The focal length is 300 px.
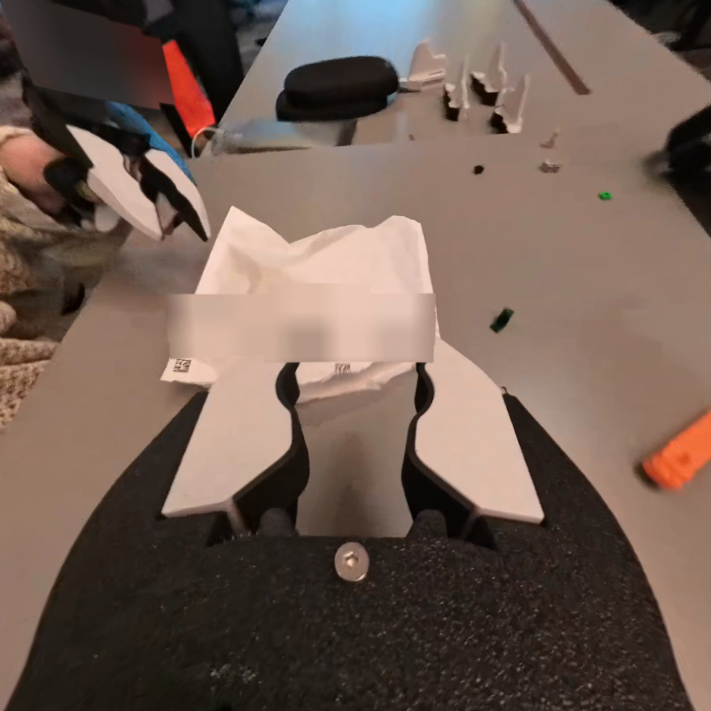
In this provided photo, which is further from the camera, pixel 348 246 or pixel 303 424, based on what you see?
pixel 348 246

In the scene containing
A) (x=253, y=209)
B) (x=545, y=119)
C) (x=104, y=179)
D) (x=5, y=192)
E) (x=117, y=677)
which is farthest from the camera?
(x=545, y=119)

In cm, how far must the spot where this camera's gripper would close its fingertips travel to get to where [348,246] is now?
12.3

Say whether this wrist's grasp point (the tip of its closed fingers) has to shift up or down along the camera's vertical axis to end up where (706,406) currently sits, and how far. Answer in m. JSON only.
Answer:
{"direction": "down", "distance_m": 0.042}

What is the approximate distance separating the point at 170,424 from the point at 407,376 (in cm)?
16.7

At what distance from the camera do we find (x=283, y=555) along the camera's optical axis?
0.164 feet

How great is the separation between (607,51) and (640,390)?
0.680 meters

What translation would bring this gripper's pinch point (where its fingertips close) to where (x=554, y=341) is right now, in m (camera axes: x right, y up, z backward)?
(0.149, 0.001, -0.080)

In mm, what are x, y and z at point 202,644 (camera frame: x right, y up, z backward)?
(-21, -40, -41)

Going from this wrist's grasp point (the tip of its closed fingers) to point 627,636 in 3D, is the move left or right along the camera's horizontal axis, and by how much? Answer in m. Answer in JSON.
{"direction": "right", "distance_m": 0.040}

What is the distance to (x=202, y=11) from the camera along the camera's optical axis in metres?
0.802

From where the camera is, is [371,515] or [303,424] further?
[303,424]

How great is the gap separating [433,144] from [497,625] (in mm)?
451

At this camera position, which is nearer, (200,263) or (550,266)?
(550,266)

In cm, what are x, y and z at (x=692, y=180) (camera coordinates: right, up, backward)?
(33.1, 17.1, -29.3)

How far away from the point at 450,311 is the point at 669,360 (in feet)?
0.496

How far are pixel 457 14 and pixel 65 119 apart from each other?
89.0cm

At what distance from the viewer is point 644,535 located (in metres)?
0.162

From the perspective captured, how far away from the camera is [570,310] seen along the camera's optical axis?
235 millimetres

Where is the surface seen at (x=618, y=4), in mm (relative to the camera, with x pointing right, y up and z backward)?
(2141, 2859, -2428)

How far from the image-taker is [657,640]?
45 mm

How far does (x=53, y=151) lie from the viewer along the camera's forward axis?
0.763 ft

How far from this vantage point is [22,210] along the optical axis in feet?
0.816

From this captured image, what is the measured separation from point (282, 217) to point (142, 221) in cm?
14.4

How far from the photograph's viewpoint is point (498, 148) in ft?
1.156

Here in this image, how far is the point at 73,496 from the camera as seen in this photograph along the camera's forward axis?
0.659 feet

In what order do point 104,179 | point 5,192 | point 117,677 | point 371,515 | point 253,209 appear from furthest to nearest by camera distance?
point 253,209 → point 5,192 → point 104,179 → point 371,515 → point 117,677
